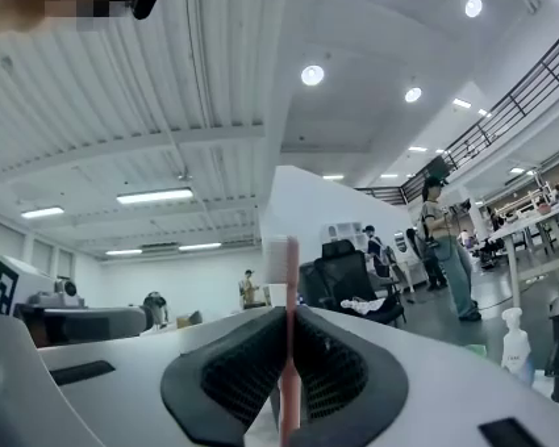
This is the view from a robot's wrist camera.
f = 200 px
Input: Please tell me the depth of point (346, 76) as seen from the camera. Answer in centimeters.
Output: 441.1cm
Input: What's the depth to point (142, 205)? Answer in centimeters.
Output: 342.1cm
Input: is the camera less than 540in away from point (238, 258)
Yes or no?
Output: Yes
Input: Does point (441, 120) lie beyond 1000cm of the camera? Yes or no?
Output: No
